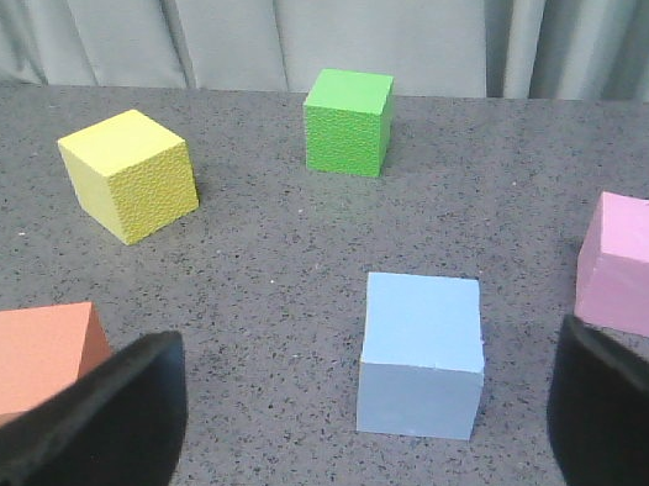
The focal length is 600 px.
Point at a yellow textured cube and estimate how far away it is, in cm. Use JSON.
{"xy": [126, 163], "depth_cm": 39.6}
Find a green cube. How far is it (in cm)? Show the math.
Position in the image: (348, 106)
Endpoints: (341, 171), (352, 72)
Size in the image = √((352 - 341)² + (171 - 72)²) = 100 px
True size ≈ 8.2 cm
Distance = focal length × true size / size in the image = 600 × 8.2 / 100 = 49.2 cm
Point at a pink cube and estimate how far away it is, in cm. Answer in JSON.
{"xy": [647, 262], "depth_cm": 34.0}
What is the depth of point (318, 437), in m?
0.32
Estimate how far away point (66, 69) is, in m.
0.59
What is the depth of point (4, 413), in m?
0.26
